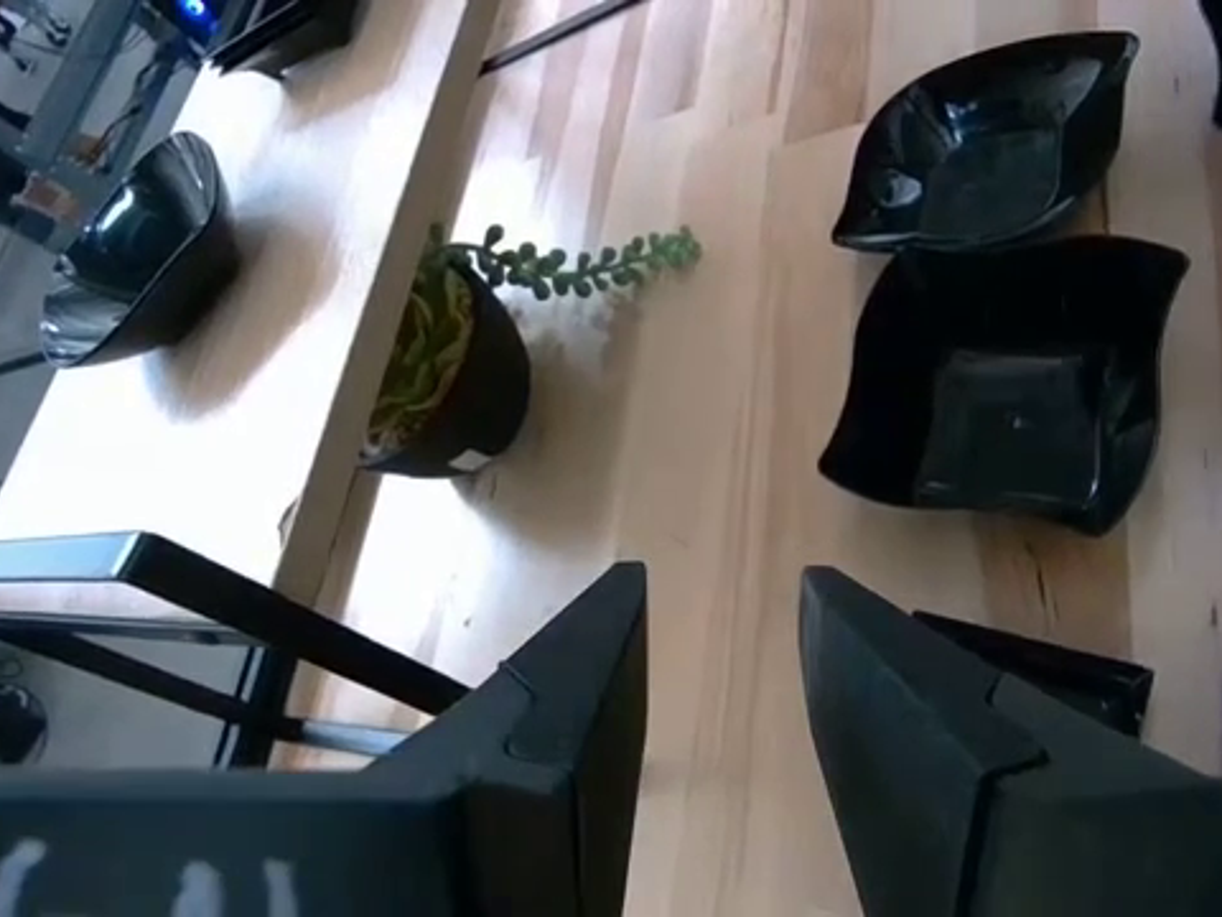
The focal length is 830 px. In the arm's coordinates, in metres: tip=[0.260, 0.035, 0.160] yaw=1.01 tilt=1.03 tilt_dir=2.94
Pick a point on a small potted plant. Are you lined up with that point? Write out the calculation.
Small potted plant: pixel (446, 370)
Spot straight below the gripper: (997, 813)
Gap right in the image ≈ -0.167 m
Gap up in the image ≈ 0.175 m
Image right, in the arm's axes = (cos(yaw), sin(yaw)) = (cos(1.01), sin(1.01)) = (0.532, 0.847)
Image up, in the arm's axes = (-sin(yaw), cos(yaw)) = (-0.847, 0.532)
Move = gap right × image right + gap up × image up = -0.167 × (0.532, 0.847) + 0.175 × (-0.847, 0.532) = (-0.237, -0.048) m
Goal = tip + move = (0.260, 0.035) + (-0.237, -0.048) = (0.023, -0.013) m
Length of the move = √((-0.237)² + (-0.048)²) = 0.242 m
Lined up (within 0.02 m)? 0.242 ≥ 0.02, so no
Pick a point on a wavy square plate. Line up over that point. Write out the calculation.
Wavy square plate: pixel (1009, 383)
Spot straight below the gripper: (997, 813)
Gap right in the image ≈ 0.034 m
Gap up in the image ≈ 0.129 m
Image right, in the arm's axes = (cos(yaw), sin(yaw)) = (cos(1.01), sin(1.01)) = (0.532, 0.847)
Image up, in the arm's axes = (-sin(yaw), cos(yaw)) = (-0.847, 0.532)
Move = gap right × image right + gap up × image up = 0.034 × (0.532, 0.847) + 0.129 × (-0.847, 0.532) = (-0.091, 0.097) m
Goal = tip + move = (0.260, 0.035) + (-0.091, 0.097) = (0.169, 0.132) m
Length of the move = √((-0.091)² + 0.097²) = 0.133 m
Lined up already (within 0.02 m)? 0.133 ≥ 0.02, so no
